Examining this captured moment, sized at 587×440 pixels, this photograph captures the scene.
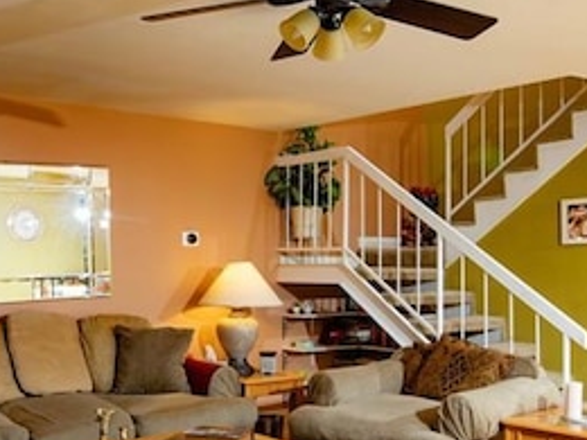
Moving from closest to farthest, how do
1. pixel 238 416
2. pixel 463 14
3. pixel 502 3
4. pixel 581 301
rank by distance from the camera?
1. pixel 463 14
2. pixel 502 3
3. pixel 238 416
4. pixel 581 301

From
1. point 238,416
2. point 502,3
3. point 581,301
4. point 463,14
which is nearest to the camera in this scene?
point 463,14

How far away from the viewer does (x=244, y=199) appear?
6.46m

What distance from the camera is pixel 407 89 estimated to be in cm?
535

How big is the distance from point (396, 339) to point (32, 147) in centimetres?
283

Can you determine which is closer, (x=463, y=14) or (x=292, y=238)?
(x=463, y=14)

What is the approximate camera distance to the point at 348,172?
6.38m

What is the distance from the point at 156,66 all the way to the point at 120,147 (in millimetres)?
1387

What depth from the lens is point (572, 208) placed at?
5.92 m

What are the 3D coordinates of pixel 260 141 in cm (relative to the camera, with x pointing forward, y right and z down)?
(663, -29, -64)

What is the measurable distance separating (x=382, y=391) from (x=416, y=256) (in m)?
1.83

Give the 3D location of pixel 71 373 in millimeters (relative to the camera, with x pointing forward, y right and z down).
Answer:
(4751, -1381, 954)

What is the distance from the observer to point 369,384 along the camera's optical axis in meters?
4.79

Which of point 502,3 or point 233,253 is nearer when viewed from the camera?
point 502,3

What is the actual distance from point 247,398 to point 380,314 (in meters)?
1.22

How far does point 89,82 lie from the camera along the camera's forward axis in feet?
15.5

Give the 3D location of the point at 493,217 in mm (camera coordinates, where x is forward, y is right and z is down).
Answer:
(6352, 1473, -4)

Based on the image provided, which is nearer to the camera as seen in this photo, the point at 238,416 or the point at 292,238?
the point at 238,416

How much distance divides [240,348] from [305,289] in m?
1.31

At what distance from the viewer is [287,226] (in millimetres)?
6593

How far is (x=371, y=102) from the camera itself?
18.9 ft

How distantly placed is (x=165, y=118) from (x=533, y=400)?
3222 millimetres

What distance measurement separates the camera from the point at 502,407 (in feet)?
13.6
